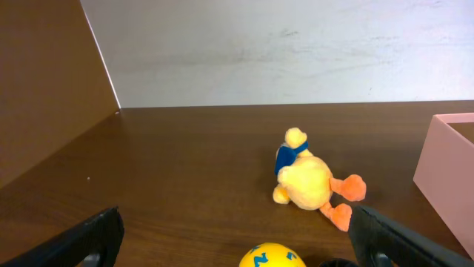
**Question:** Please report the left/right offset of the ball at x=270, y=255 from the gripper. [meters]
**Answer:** right by 0.028 meters

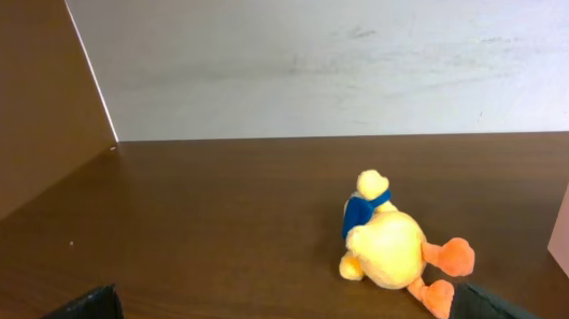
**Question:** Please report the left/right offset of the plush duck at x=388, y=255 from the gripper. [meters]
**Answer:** right by 0.083 meters

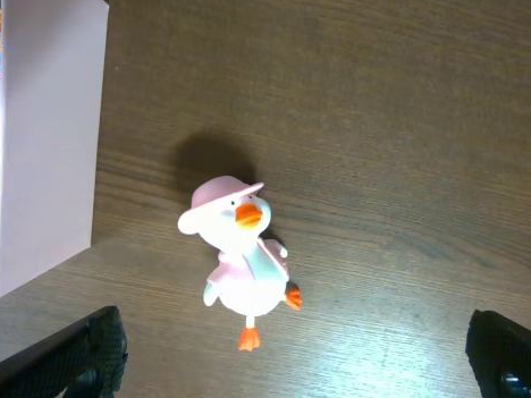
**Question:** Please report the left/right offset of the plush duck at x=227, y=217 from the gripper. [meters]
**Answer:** left by 0.050 meters

